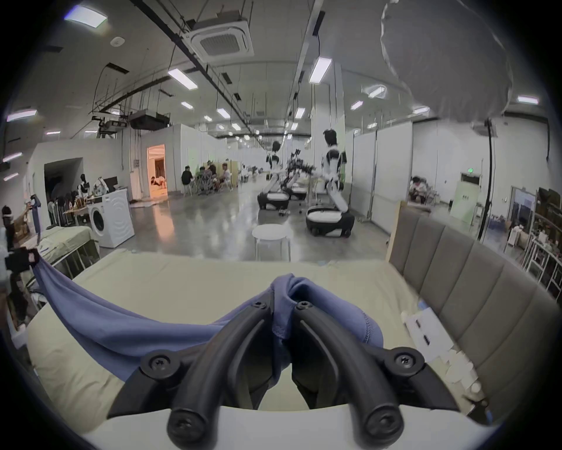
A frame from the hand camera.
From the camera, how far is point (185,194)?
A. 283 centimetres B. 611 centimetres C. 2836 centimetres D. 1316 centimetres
B.

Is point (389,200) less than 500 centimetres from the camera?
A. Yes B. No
A.

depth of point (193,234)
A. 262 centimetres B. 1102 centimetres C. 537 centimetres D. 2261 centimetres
A.

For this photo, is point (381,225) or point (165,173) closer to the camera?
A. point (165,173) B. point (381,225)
B.

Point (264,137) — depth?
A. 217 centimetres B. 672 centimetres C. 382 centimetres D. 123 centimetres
B.

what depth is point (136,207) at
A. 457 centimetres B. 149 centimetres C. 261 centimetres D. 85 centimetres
A.

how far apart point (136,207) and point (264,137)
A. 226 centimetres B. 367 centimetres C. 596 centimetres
C.

